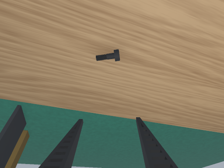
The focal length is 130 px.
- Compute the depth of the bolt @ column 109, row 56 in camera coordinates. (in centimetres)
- 24.7 cm.
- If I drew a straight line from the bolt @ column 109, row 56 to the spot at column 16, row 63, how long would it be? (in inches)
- 8.1 in.
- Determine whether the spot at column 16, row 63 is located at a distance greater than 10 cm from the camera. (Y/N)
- Y.
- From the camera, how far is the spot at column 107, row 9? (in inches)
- 8.0 in.
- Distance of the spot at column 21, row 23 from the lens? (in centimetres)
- 21.6 cm.
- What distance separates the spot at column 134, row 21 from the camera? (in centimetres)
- 21.8 cm.
